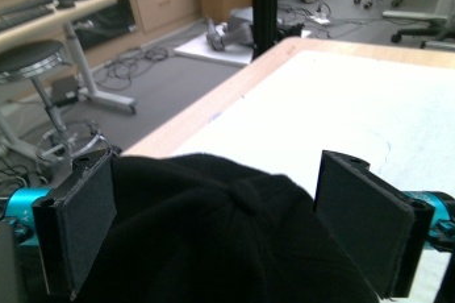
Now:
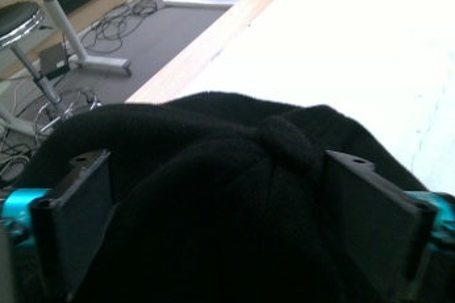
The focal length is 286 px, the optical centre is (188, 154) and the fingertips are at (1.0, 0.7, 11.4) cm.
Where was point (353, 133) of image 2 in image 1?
[299, 196]
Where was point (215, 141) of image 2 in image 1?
[202, 189]
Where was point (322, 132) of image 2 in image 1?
[277, 192]
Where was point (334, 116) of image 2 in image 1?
[288, 184]
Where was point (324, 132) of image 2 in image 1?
[278, 192]
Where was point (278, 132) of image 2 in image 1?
[239, 189]
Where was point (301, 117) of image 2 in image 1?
[264, 181]
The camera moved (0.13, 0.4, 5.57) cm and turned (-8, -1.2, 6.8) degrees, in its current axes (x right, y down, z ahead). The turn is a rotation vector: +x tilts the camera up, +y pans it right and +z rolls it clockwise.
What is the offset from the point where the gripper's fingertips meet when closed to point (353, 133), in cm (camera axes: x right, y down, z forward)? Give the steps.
Match in image 1: (299, 196)
Lens distortion: small
Without the rotation = (299, 196) rotated by (8, 1.2, -6.8) degrees = (307, 142)
Disparity in x = 307 - 353 = -46 px
Pixels from centre = 307 - 188 = 119 px
Depth = (focal length * move right - pixels from centre * move ahead) / disparity = (286 * 0.13 - 119 * 5.57) / (-46) = (37.18 - 662.83) / (-46) = -625.65 / (-46) = 13.6 cm
Right of the camera = (x - centre x) * depth / focal length = (353 - 188) * 13.6 / 286 = 7.8 cm
Down from the camera = (y - centre y) * depth / focal length = (133 - 154) * 13.6 / 286 = -1.0 cm
From the fingertips = (right, down, depth) - fingertips = (7.8, -1.0, 13.6) - (1.0, 0.7, 11.4) = (6.8, -1.7, 2.2) cm
Is that point where the fingertips would close? no
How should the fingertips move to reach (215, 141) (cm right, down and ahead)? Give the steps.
Match in image 1: (202, 189)
Lens distortion: small
Without the rotation = (202, 189) rotated by (8, 1.2, -6.8) degrees = (210, 147)
Disparity in y = 147 - 141 = 6 px, too small to triangulate
Depth by eye ≈ 10.1 cm
Right of the camera = (x - centre x) * depth / focal length = (215 - 188) * 10.1 / 286 = 1.0 cm
Down from the camera = (y - centre y) * depth / focal length = (141 - 154) * 10.1 / 286 = -0.5 cm
From the fingertips = (right, down, depth) - fingertips = (1.0, -0.5, 10.1) - (1.0, 0.7, 11.4) = (0.0, -1.2, -1.3) cm
Is that point where the fingertips would close? maybe
